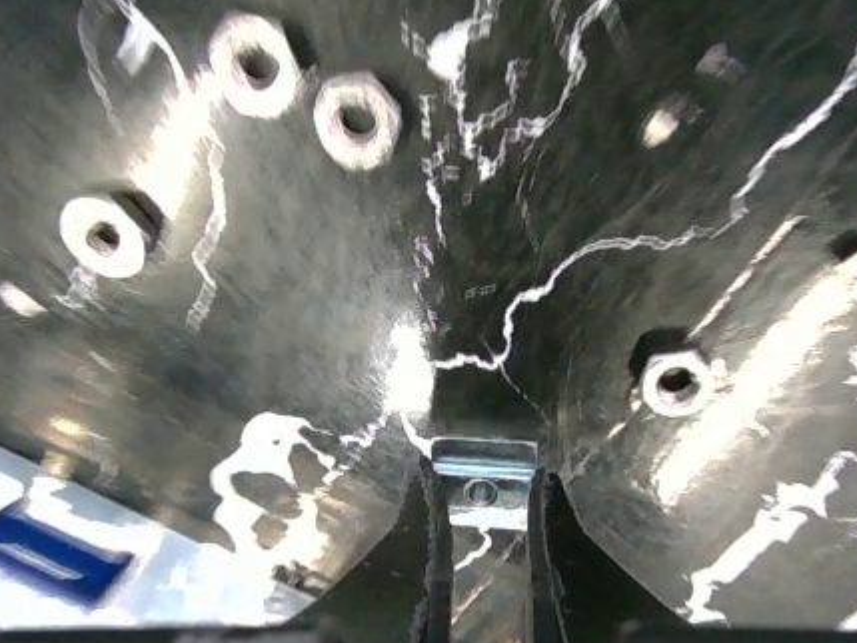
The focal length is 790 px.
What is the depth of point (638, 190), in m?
0.14
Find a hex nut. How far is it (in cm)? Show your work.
Location: (356, 94)
Edges: (357, 72), (357, 170)
Size in the image = 170 - 72 = 98 px
True size ≈ 1.6 cm
Depth = focal length · true size / size in the image = 790 · 1.6 / 98 = 12.9 cm
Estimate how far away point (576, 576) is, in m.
0.09
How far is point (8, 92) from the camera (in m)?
0.13
